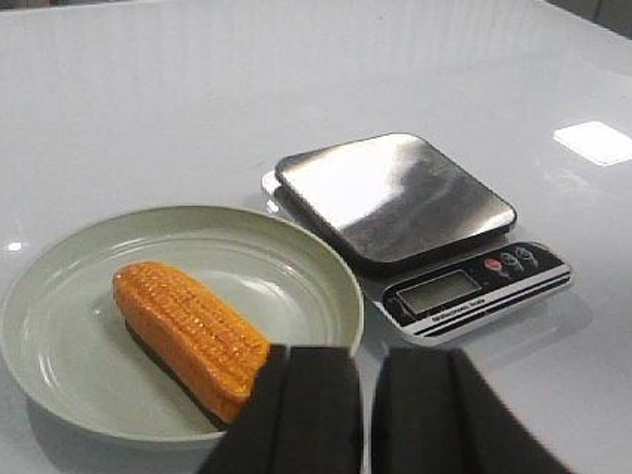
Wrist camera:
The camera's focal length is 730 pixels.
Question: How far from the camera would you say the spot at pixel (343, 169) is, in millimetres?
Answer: 541 mm

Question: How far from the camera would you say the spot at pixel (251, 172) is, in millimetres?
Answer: 604 mm

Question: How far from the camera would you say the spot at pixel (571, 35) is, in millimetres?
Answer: 953 mm

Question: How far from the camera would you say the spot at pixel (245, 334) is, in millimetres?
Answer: 381 mm

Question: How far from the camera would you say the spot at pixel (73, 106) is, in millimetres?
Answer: 676 mm

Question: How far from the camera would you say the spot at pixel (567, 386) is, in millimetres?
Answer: 433 mm

